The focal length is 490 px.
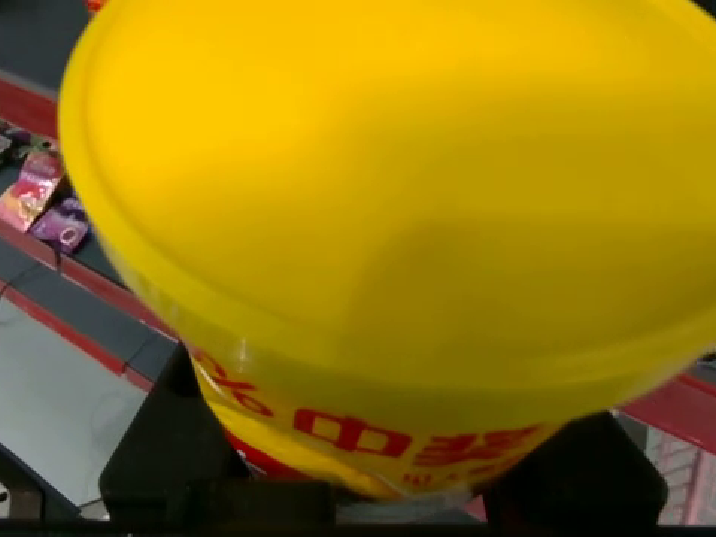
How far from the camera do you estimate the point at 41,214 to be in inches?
33.84

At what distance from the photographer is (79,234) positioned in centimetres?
82.6

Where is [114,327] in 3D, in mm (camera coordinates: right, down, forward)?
(-596, 145, 1161)

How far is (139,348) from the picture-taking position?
1124 millimetres

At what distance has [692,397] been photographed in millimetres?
284

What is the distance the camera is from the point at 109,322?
1.168 meters

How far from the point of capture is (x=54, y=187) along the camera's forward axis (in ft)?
2.867

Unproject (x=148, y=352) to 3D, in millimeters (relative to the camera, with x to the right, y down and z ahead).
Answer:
(-485, 196, 1106)

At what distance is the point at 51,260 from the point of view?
0.849m

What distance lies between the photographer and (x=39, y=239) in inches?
32.80

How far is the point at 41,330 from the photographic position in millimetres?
1248
